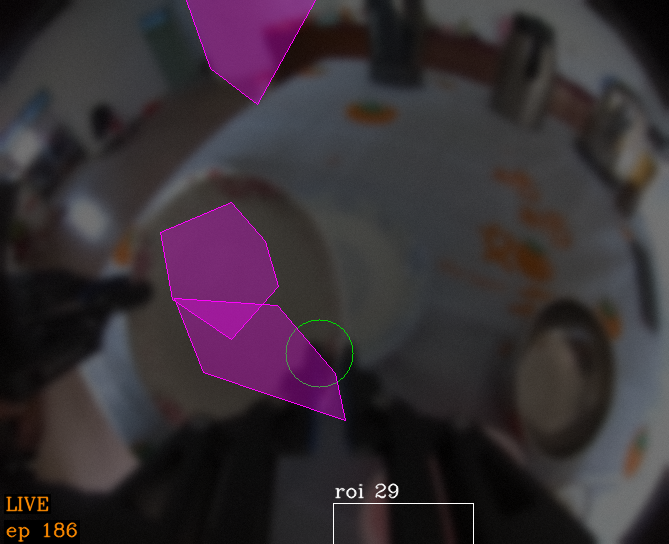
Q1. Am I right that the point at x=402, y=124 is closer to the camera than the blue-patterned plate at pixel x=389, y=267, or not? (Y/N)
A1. N

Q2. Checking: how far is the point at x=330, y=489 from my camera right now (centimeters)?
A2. 15.8

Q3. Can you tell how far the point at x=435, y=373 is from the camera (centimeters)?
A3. 18.7

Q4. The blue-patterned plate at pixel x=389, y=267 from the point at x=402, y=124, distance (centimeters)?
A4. 27.3

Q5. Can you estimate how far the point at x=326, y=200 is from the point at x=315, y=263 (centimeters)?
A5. 13.1

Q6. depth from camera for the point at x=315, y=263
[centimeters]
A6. 13.8

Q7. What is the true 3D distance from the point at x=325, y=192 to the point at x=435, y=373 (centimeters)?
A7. 19.5

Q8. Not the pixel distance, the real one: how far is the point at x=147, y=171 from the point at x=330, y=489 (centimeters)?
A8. 302.7

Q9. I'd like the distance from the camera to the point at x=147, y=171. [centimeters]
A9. 203.8

